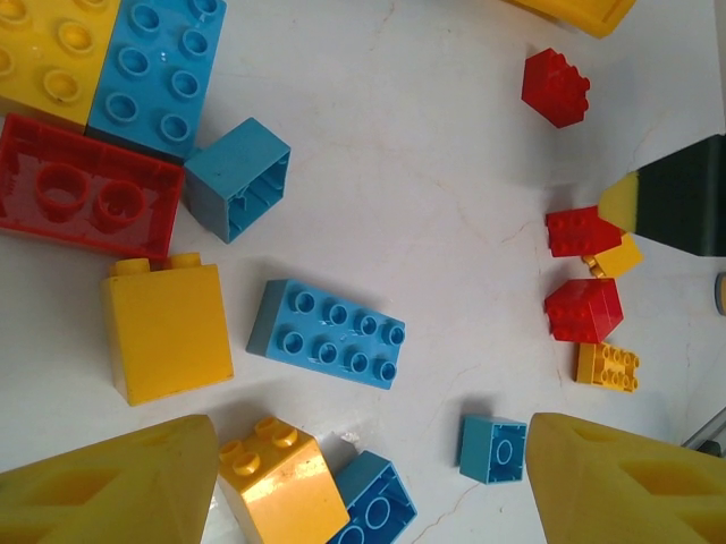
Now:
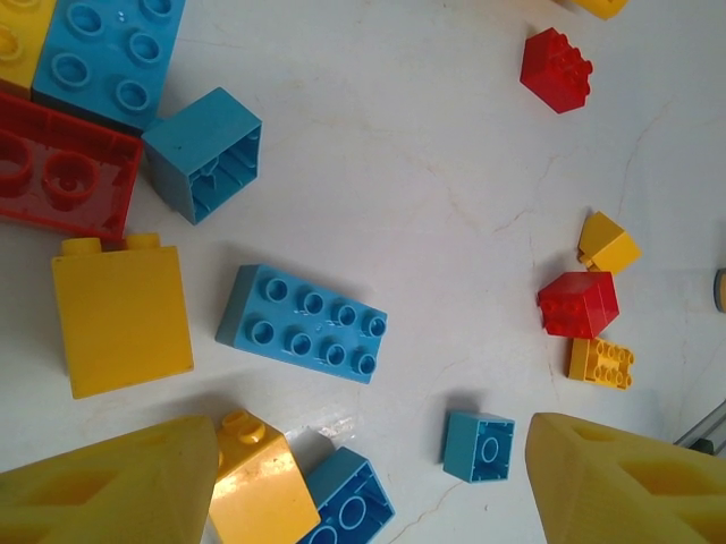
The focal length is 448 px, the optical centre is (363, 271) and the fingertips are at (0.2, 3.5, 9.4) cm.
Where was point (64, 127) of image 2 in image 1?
[116, 159]
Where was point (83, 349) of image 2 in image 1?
[138, 360]
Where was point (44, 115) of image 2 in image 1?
[100, 148]
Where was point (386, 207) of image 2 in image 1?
[401, 222]
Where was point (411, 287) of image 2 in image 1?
[426, 297]
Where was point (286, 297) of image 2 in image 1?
[313, 309]
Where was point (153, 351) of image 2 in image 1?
[199, 361]
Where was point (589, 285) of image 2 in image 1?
[593, 291]
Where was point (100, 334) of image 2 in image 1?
[152, 346]
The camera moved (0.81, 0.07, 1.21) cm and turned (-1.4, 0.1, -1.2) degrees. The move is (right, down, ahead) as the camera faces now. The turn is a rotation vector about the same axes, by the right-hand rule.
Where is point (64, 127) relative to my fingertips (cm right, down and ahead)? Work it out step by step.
Match in image 1: (116, 159)
Lens distortion: small
With the camera's turn undone = (116, 159) rotated by (1.4, -0.1, 1.2) degrees = (116, 142)
Parallax in x = 116 − 64 = 52 px
Pixels from centre = 116 − 363 = -247 px
Depth = (focal length × move right − pixels from centre × move ahead) / parallax = (448 × 0.81 − (-247) × 1.21) / 52 = (362.88 − (-298.87)) / 52 = 661.75 / 52 = 12.7 cm
Right of the camera = (x − centre x) × depth / focal length = (64 − 363) × 12.7 / 448 = -8.5 cm
Down from the camera = (y − centre y) × depth / focal length = (127 − 271) × 12.7 / 448 = -4.1 cm
Offset = (right, down, depth) − fingertips = (-8.5, -4.1, 12.7) − (0.2, 3.5, 9.4) = (-8.7, -7.6, 3.3) cm
Between the fingers? no
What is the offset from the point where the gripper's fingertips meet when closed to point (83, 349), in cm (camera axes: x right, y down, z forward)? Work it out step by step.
Match in image 1: (138, 360)
Lens distortion: small
With the camera's turn undone = (138, 360) rotated by (1.4, -0.1, 1.2) degrees = (136, 344)
Parallax in x = 136 − 83 = 53 px
Pixels from centre = 136 − 363 = -227 px
Depth = (focal length × move right − pixels from centre × move ahead) / parallax = (448 × 0.81 − (-227) × 1.21) / 53 = (362.88 − (-274.67)) / 53 = 637.55 / 53 = 12.0 cm
Right of the camera = (x − centre x) × depth / focal length = (83 − 363) × 12.0 / 448 = -7.5 cm
Down from the camera = (y − centre y) × depth / focal length = (349 − 271) × 12.0 / 448 = 2.1 cm
Offset = (right, down, depth) − fingertips = (-7.5, 2.1, 12.0) − (0.2, 3.5, 9.4) = (-7.7, -1.4, 2.6) cm
Between the fingers? no
